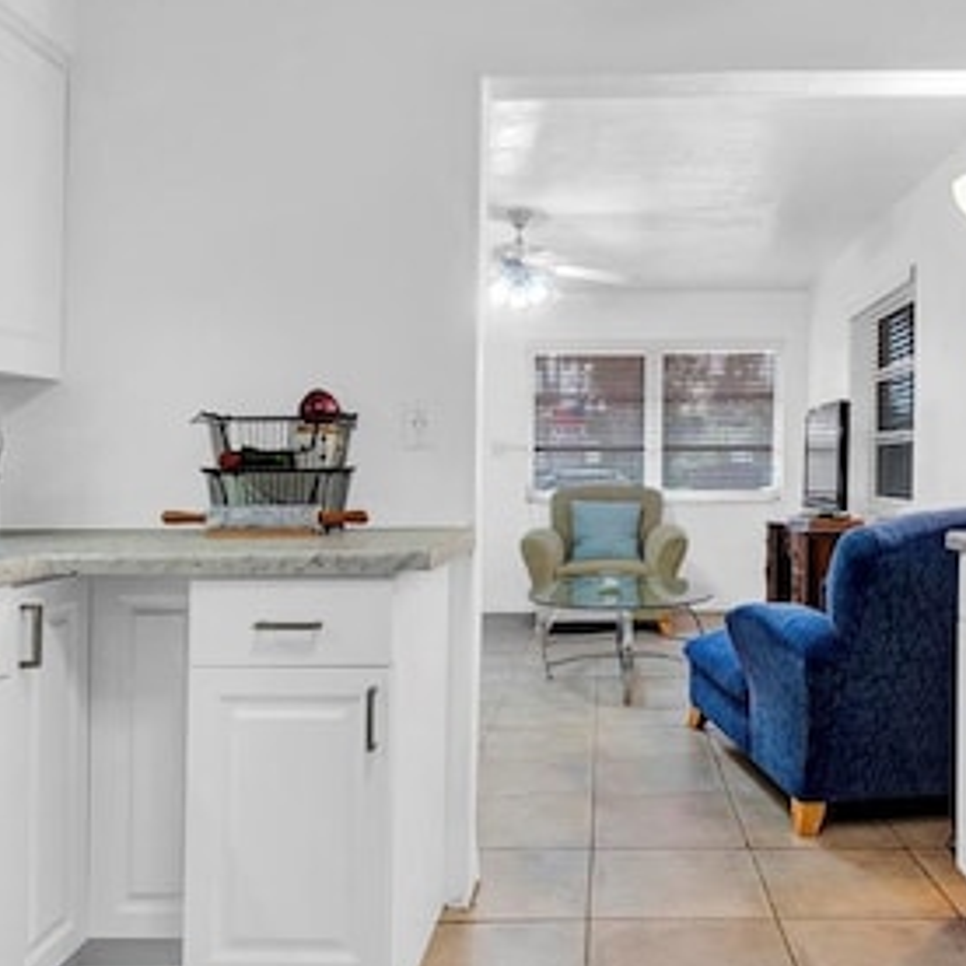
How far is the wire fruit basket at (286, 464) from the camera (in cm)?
216.0
